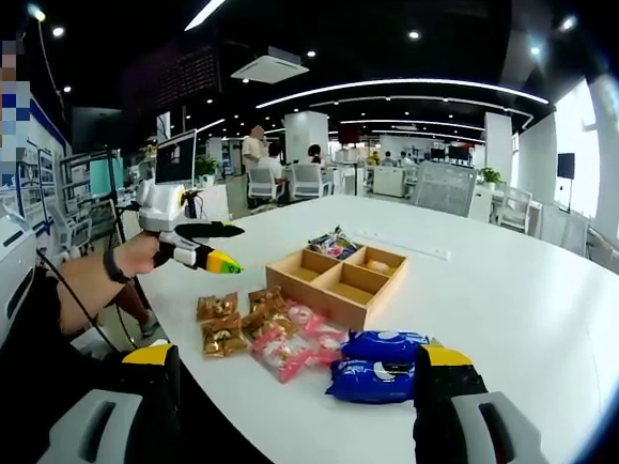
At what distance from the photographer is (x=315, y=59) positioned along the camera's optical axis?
292.3 centimetres

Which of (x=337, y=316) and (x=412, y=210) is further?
(x=412, y=210)

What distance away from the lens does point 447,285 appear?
1.298ft

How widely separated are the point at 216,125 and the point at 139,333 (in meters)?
5.64

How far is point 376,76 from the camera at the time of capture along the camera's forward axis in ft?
10.70

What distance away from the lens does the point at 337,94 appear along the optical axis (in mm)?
4900

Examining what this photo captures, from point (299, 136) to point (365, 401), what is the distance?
5.70 metres

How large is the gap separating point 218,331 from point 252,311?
6.6 centimetres

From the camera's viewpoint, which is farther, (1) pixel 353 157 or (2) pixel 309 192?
(1) pixel 353 157

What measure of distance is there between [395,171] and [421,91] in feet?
7.00

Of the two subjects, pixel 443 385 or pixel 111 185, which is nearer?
pixel 443 385

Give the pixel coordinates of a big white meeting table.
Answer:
[515, 295]

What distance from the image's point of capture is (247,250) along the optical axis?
22.66 inches

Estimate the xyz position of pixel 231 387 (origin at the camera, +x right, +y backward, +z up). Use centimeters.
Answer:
(-8.8, -20.3, -17.9)

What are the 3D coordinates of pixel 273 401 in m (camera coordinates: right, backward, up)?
(-0.037, -0.190, -0.182)

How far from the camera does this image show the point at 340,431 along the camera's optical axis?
0.505 feet

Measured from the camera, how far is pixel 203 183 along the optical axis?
207.3cm

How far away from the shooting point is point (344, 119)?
5725 millimetres
